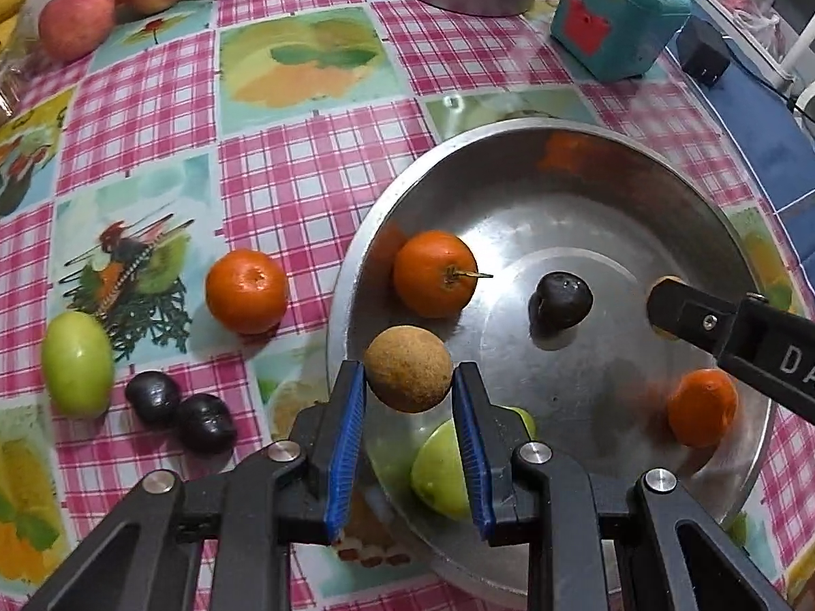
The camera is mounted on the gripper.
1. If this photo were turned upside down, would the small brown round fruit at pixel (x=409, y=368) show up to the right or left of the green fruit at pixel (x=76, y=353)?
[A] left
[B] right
A
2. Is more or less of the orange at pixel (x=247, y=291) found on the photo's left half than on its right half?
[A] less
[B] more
B
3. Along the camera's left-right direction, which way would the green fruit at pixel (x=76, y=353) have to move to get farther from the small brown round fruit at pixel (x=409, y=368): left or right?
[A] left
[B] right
A
